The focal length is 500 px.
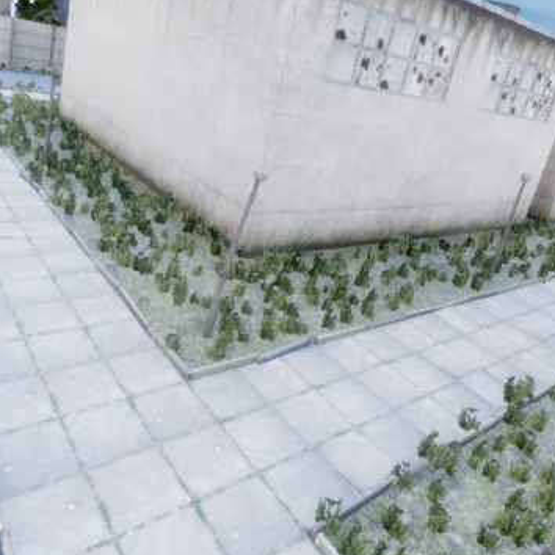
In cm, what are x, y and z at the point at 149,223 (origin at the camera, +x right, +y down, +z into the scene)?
(-342, -153, 1322)

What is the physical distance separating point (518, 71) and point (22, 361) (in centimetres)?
2375

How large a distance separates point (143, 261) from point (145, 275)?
0.34m

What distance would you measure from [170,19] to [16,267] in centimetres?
944

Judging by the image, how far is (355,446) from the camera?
815 centimetres

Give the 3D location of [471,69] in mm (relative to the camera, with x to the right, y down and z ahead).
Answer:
(6438, -6974, 15950)

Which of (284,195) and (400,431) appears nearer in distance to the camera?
(400,431)

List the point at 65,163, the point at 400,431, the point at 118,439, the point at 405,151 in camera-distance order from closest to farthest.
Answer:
the point at 118,439, the point at 400,431, the point at 405,151, the point at 65,163

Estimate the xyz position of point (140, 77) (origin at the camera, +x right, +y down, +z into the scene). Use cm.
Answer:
(-492, -720, 1688)

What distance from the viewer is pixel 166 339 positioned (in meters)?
9.12

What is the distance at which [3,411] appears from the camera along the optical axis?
7.14 m

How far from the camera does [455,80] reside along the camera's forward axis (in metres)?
15.7

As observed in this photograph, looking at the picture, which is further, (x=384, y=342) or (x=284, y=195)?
(x=284, y=195)

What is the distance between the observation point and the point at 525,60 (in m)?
17.8

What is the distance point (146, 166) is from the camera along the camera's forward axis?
56.2ft

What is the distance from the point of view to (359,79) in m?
29.4

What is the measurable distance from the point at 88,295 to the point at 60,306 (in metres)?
0.68

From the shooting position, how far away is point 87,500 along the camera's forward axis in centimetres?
630

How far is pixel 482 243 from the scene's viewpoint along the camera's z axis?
19.0 metres

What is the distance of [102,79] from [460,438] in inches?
717

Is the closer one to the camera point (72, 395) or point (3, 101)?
point (72, 395)

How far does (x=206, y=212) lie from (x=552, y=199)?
19.1 m

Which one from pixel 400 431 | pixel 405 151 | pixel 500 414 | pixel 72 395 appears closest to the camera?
pixel 72 395
